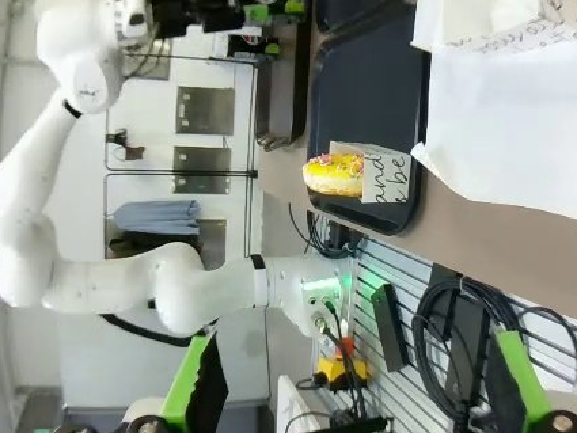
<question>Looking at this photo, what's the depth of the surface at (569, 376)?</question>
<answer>Estimated at 18.2 inches.</answer>
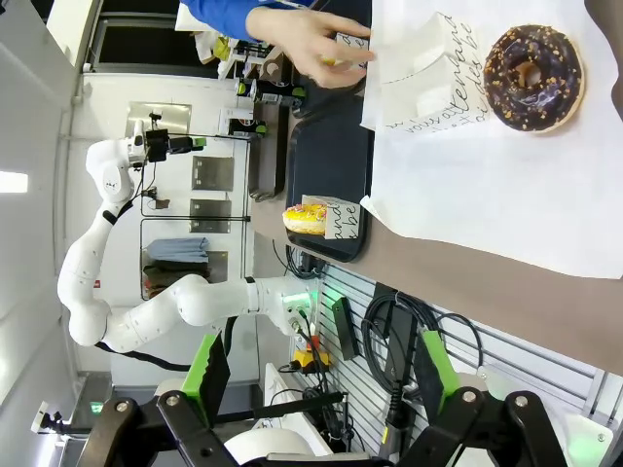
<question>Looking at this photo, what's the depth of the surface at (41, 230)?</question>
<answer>Estimated at 102.0 inches.</answer>
